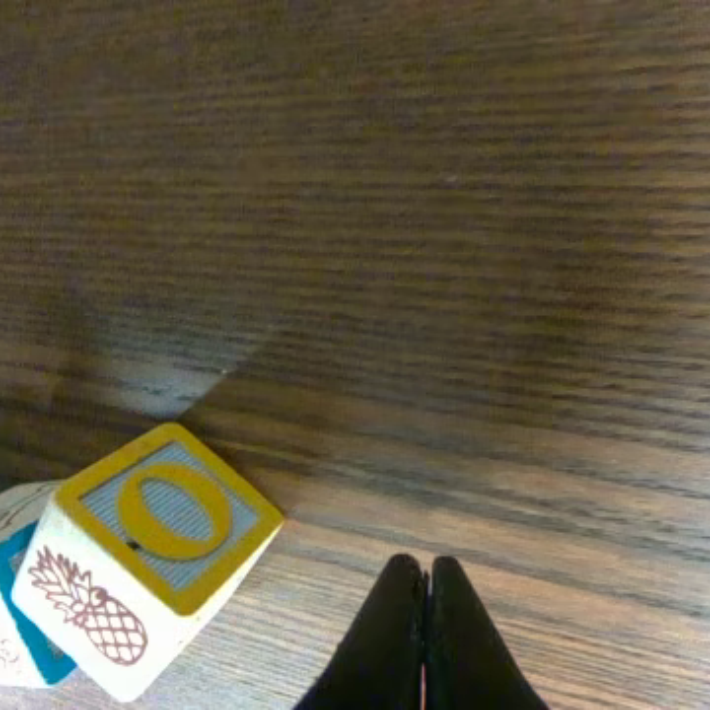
Question: Report fingertip-to-block at pixel (156,531) range.
Answer: 2 inches

